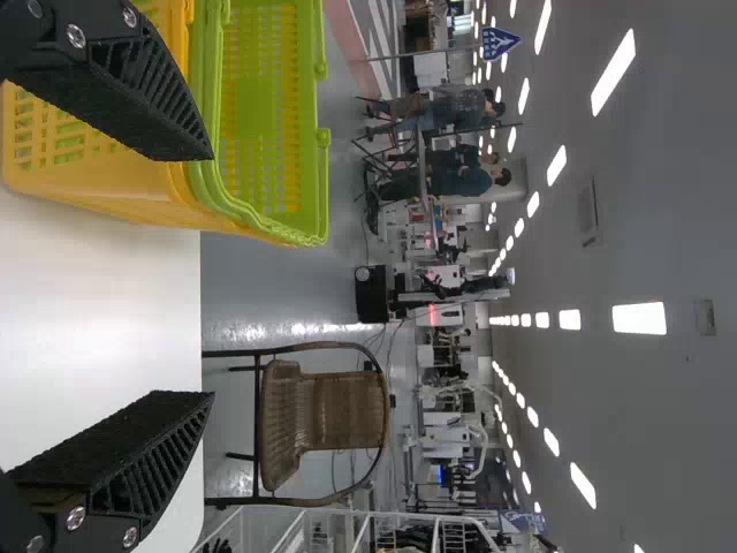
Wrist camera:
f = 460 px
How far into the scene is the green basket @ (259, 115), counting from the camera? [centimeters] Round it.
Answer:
Roughly 55 cm.
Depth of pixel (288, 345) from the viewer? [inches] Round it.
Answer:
About 110 in from the camera.
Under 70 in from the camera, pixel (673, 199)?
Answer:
no
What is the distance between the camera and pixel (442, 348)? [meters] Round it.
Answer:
The camera is 8.13 m from pixel (442, 348).
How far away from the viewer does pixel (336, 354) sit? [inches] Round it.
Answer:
That's 150 in.
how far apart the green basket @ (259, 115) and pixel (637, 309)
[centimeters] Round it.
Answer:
approx 448 cm
